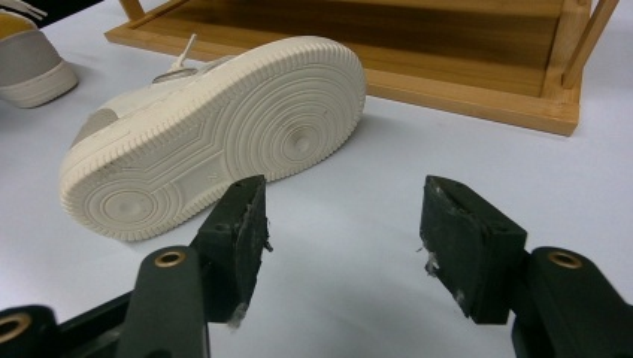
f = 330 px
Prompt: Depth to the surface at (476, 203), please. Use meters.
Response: 0.079 meters

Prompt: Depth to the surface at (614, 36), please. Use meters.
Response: 0.252 meters

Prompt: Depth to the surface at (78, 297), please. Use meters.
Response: 0.159 meters

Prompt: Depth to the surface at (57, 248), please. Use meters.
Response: 0.181 meters

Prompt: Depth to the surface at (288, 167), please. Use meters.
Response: 0.190 meters

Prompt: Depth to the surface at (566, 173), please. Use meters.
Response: 0.171 meters

